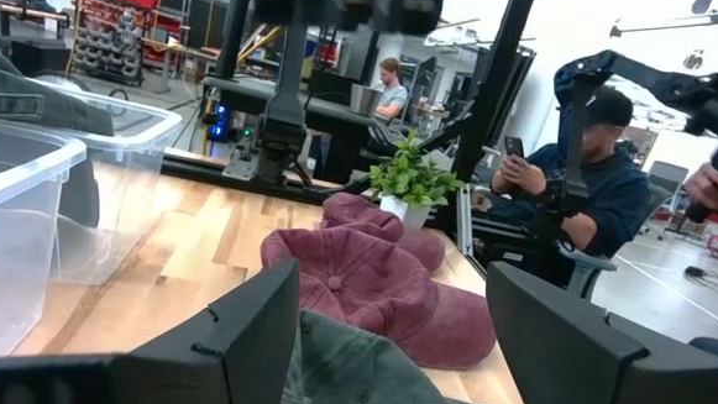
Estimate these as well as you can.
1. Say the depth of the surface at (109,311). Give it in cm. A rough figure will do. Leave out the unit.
34
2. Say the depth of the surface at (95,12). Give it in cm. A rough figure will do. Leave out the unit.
369
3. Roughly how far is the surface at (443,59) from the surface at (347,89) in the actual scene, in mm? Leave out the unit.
3250
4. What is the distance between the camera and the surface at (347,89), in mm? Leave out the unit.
1148
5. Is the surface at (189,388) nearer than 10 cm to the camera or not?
yes
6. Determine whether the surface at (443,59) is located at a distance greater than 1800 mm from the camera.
yes
